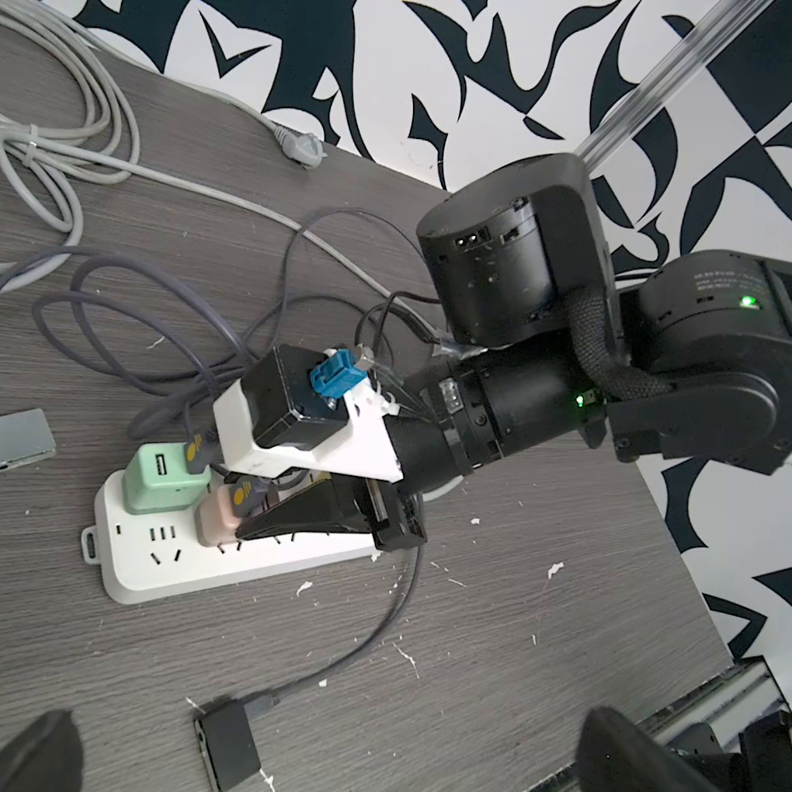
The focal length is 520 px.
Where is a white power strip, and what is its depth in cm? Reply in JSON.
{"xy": [147, 551], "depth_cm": 31.5}
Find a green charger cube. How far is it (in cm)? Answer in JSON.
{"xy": [163, 487], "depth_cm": 29.7}
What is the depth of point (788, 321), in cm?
19.3
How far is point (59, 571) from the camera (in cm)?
30.8
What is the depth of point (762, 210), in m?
0.688
